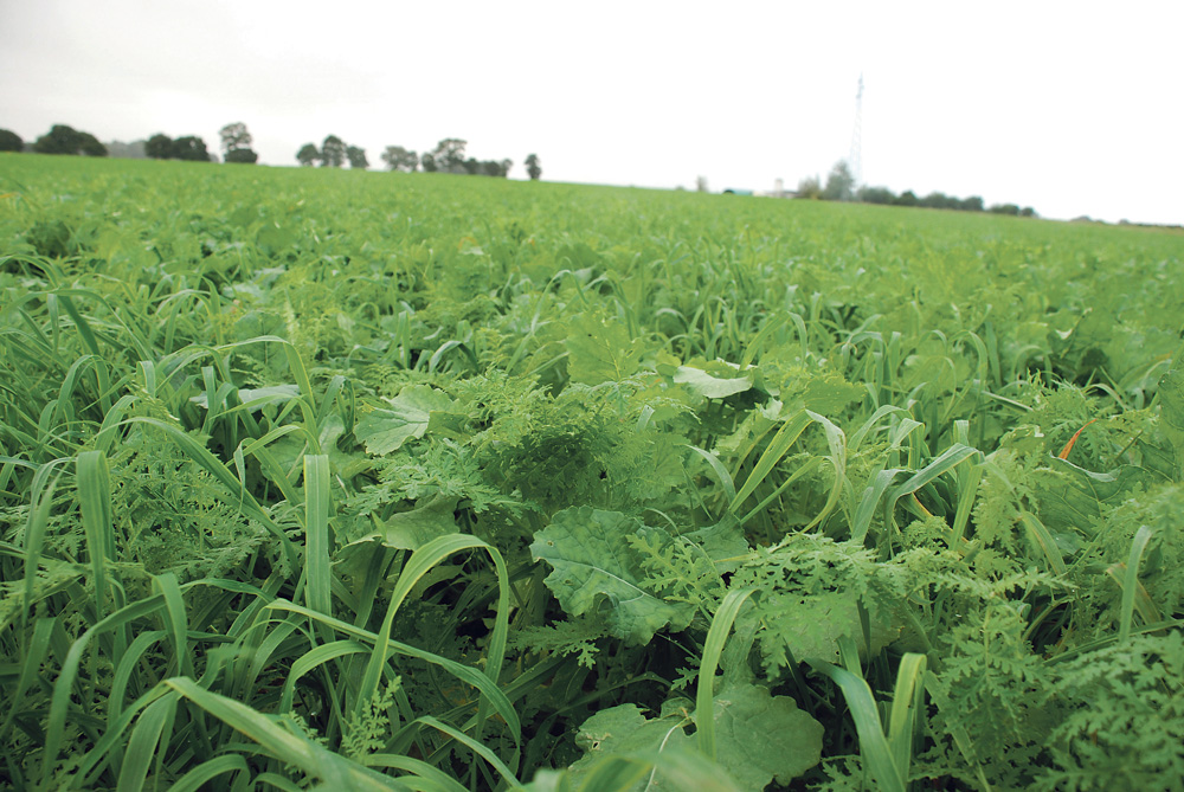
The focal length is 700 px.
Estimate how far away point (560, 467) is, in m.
0.576
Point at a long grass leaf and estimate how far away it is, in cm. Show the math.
Location: (428, 657)
Edges: (276, 600), (520, 721)
Apparent span = √((520 - 276)² + (721 - 600)²) = 272 px
Actual span ≈ 18.5 cm
Depth = focal length · actual span / apparent span = 700 · 18.5 / 272 = 47.6 cm
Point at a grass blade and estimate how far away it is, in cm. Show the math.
Location: (712, 665)
Edges: (699, 751), (729, 591)
Apparent span = √((729 - 699)² + (751 - 591)²) = 163 px
Actual span ≈ 9.5 cm
Depth = focal length · actual span / apparent span = 700 · 9.5 / 163 = 40.8 cm
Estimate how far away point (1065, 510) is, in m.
0.572
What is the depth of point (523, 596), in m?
0.602
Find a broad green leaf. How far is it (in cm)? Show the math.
Location: (605, 572)
Edges: (552, 521), (680, 629)
Apparent span = √((680 - 552)² + (629 - 521)²) = 167 px
Actual span ≈ 12.3 cm
Depth = focal length · actual span / apparent span = 700 · 12.3 / 167 = 51.6 cm
